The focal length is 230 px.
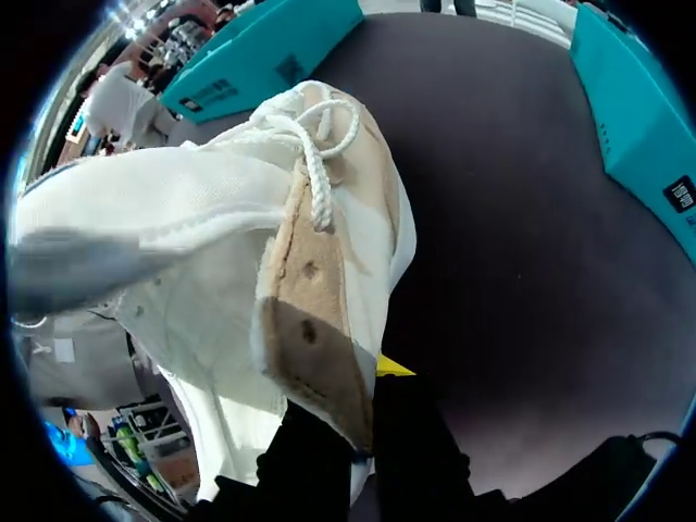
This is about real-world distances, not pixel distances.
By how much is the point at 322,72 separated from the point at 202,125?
0.327 meters

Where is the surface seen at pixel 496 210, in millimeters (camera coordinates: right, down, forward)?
(110, -47, 163)

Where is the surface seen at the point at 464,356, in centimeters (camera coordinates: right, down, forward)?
(8.0, 7.0, 15.9)

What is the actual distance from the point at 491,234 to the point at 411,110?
6.00 inches

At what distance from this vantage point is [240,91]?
0.762ft

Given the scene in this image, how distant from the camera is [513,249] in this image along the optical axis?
156 mm

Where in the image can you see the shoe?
(219, 240)

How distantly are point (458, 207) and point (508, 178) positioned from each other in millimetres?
58

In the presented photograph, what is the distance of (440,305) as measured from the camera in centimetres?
17.0

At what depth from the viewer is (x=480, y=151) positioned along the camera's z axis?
0.562 ft

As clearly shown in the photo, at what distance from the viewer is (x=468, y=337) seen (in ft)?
0.525

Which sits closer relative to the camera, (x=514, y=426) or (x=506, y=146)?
(x=514, y=426)

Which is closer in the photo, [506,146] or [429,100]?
[506,146]

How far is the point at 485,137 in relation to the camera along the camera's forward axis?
170 millimetres

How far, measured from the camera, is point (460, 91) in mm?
182

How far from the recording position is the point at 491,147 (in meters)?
0.168

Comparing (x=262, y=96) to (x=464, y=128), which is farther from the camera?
(x=262, y=96)

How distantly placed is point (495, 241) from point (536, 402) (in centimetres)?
14.9
